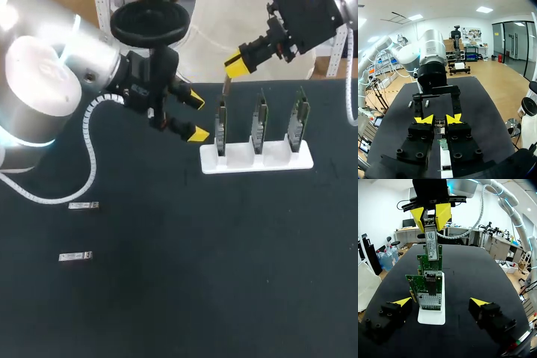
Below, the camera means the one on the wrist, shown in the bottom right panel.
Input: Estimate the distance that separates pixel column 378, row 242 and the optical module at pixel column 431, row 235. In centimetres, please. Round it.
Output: 242cm
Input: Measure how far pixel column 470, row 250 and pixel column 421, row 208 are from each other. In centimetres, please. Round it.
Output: 57cm
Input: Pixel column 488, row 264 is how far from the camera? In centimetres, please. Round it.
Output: 47cm
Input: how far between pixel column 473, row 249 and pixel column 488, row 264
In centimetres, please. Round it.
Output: 23cm
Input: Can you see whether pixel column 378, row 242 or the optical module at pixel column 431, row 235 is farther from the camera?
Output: pixel column 378, row 242
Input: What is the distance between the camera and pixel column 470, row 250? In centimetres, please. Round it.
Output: 62cm
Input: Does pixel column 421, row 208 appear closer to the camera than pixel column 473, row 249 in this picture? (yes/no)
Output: yes
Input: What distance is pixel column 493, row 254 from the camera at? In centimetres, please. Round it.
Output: 185cm
